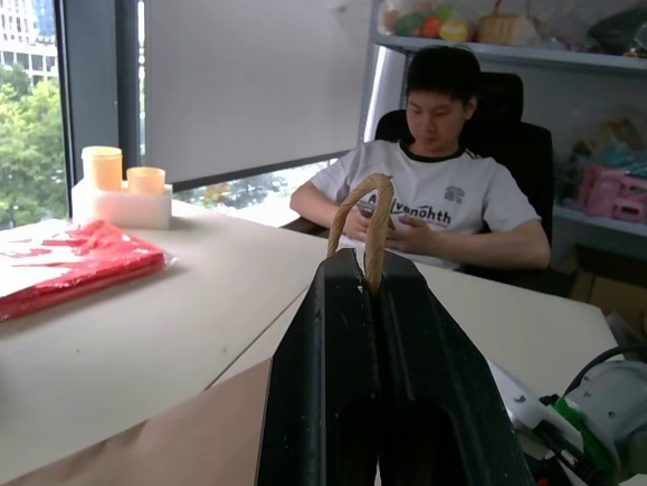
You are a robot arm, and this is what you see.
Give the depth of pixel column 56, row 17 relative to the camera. about 980 millimeters
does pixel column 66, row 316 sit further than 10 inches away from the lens yes
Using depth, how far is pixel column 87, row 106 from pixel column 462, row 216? about 926 millimeters
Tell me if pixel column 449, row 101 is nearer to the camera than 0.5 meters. no
